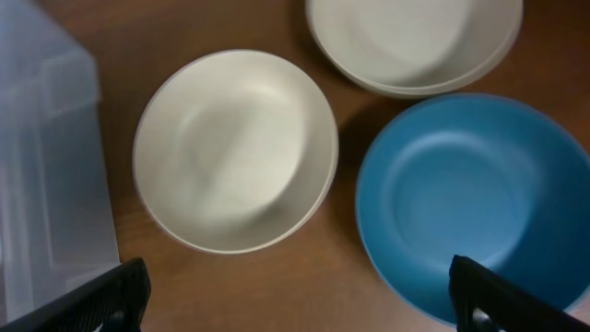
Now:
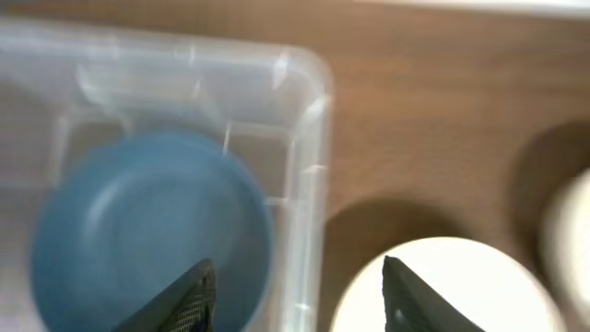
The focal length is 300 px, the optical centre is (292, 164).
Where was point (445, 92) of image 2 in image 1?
out of view
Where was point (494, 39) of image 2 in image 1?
out of view
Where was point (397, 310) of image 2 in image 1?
on the gripper
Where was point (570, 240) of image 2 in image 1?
[365, 31]
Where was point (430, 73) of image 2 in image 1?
out of view
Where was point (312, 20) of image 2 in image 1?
out of view
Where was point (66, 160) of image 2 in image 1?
out of view
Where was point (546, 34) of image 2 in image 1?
out of view
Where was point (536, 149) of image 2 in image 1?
out of view
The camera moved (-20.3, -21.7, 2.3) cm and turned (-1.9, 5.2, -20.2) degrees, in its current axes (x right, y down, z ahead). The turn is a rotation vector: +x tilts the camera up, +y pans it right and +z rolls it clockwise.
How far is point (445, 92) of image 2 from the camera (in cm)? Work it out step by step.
In image 1: out of view, so can't triangulate
Depth ≈ 35.7 cm
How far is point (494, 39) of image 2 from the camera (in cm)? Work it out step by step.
In image 1: out of view, so can't triangulate
Depth ≈ 37.3 cm
